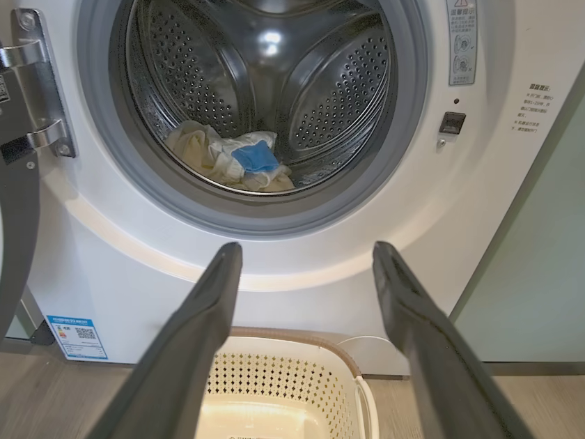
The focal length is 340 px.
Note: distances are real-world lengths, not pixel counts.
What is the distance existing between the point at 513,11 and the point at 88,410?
74.6 cm

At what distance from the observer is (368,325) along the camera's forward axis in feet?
1.635

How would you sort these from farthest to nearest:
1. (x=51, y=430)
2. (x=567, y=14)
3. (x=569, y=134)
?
(x=51, y=430) > (x=569, y=134) > (x=567, y=14)

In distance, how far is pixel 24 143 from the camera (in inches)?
11.87

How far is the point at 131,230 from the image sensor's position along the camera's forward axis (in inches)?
16.37

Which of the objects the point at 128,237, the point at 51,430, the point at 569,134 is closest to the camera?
the point at 569,134

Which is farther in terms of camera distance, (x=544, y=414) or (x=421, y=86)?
(x=544, y=414)

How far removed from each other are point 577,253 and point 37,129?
2.043 ft

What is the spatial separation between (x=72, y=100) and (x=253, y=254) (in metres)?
0.253

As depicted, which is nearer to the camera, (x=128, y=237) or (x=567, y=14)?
(x=567, y=14)

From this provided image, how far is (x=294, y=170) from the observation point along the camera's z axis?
0.548 m

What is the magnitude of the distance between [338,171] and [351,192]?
1.80 inches

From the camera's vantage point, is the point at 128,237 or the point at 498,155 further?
the point at 128,237

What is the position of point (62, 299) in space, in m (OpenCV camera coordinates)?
(-0.315, 0.110, 0.479)

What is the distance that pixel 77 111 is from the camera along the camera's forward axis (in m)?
0.323

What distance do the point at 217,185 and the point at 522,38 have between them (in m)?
0.378

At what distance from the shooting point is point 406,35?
0.275m

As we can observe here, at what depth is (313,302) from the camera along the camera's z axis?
1.537ft

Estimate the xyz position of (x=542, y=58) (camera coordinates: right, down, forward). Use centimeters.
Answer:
(21.5, -13.9, 26.9)

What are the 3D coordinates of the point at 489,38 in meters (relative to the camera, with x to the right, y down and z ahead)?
(0.169, -0.155, 0.272)

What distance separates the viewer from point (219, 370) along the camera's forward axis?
535mm

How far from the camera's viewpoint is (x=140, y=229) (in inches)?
16.31

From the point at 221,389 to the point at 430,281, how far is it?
1.199ft
